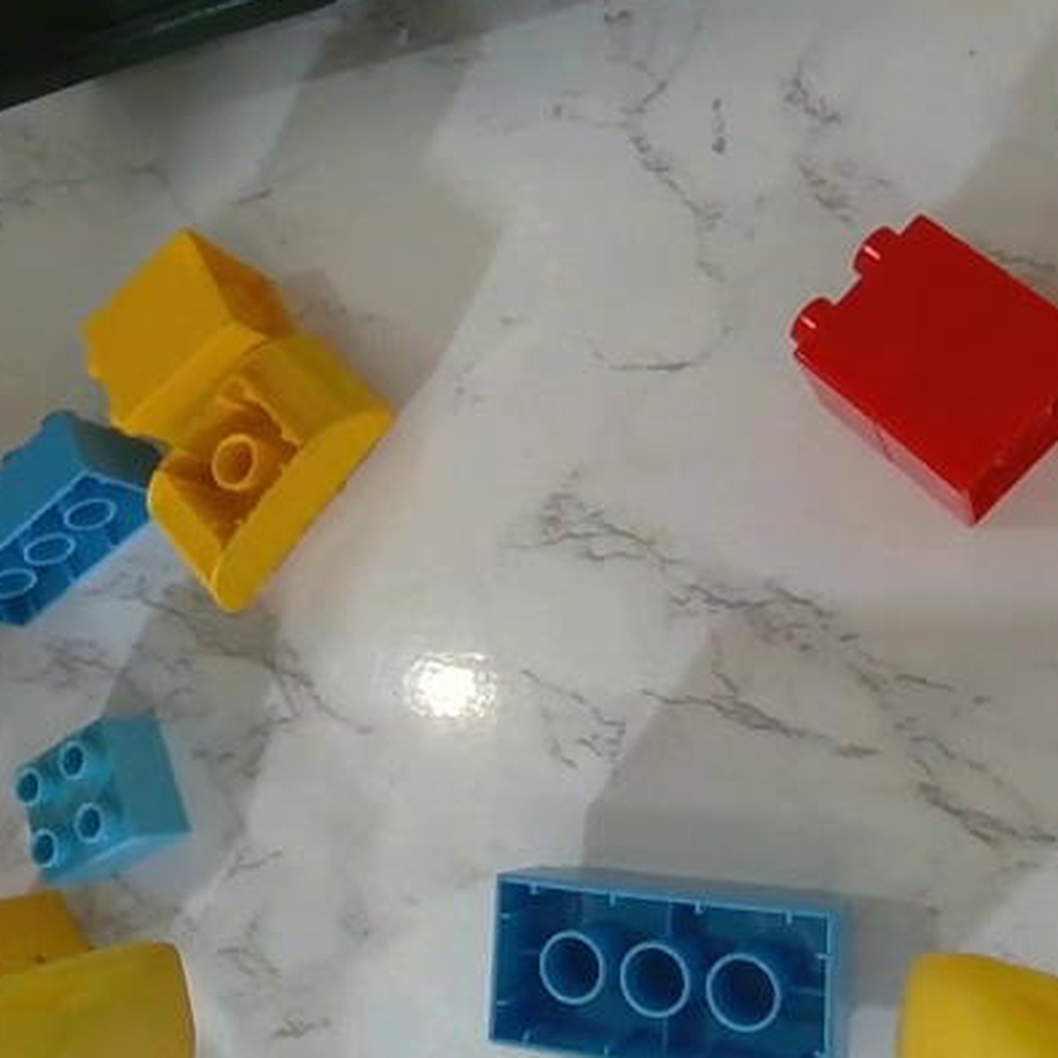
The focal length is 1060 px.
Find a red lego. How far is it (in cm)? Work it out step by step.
Location: (949, 361)
Edge pixels: (857, 283), (1051, 445)
Size in pixels = √((1051 − 857)² + (445 − 283)²) = 253 px
Real size ≈ 4.5 cm
Depth = focal length × real size / size in pixels = 1060 × 4.5 / 253 = 18.9 cm
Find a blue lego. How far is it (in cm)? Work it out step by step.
Location: (696, 978)
Edge pixels: (496, 960), (846, 1002)
Size in pixels = √((846 − 496)² + (1002 − 960)²) = 353 px
Real size ≈ 6.4 cm
Depth = focal length × real size / size in pixels = 1060 × 6.4 / 353 = 19.2 cm
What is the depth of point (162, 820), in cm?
25.7
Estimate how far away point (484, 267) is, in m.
0.25
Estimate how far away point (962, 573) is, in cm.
19.7
